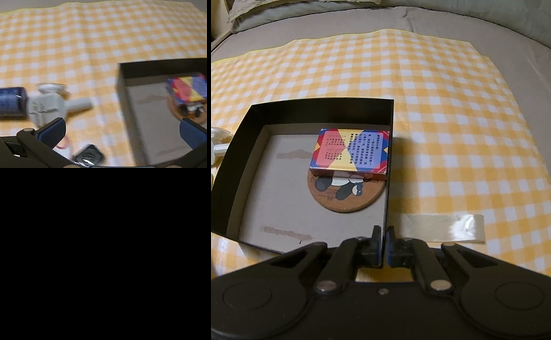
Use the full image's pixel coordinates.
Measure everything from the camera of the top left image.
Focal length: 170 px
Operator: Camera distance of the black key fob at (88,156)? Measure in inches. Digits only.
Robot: 9.7
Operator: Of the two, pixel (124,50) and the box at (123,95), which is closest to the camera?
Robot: box at (123,95)
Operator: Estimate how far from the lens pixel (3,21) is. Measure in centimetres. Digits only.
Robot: 45.4
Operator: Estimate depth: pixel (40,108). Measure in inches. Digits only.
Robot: 10.3
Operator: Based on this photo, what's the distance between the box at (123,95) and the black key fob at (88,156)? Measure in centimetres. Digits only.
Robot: 11.1
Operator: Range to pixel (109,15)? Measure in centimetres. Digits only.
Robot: 49.9
